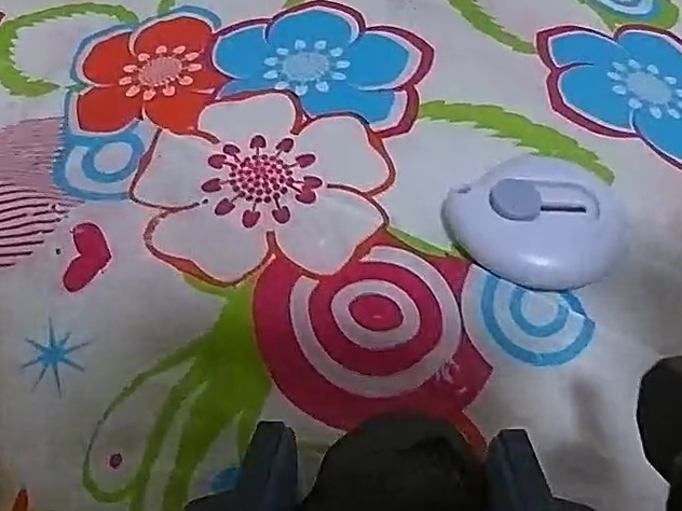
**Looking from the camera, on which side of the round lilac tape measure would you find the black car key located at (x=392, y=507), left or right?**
left

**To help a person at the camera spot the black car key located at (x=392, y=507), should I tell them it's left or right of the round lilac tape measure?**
left

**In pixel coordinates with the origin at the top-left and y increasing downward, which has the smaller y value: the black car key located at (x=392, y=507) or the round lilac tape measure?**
the round lilac tape measure

